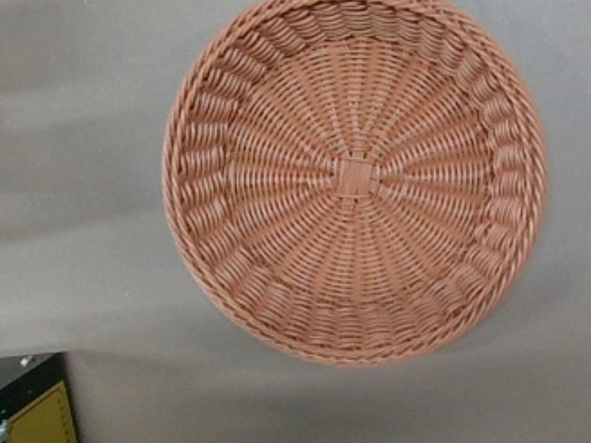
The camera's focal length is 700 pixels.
Prompt: I want to know how far the basket at pixel (355, 172) is from the camera. Report lengths in inches. Number only.
Response: 22.8

Prompt: How much distance separates the camera from pixel (127, 284) in inches? Number only.
Response: 24.9

Prompt: Not the pixel distance, the real one: how far is pixel (291, 2) from the basket at pixel (355, 172) in inches? Number only.
Response: 5.5

